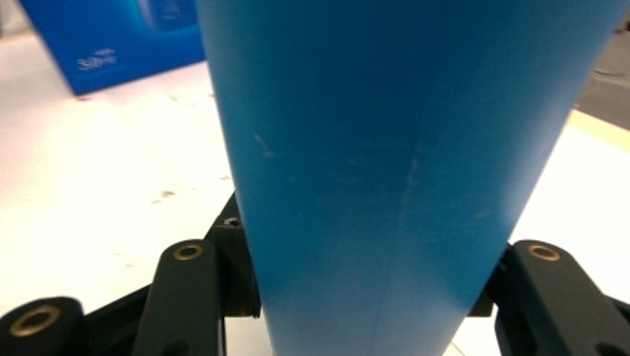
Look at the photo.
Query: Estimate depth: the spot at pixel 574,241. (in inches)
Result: about 9 in
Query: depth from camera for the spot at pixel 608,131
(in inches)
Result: about 13 in
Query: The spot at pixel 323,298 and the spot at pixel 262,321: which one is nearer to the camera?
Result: the spot at pixel 323,298
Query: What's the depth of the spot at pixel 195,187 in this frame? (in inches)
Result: about 10 in
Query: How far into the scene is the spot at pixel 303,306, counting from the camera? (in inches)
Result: about 3 in
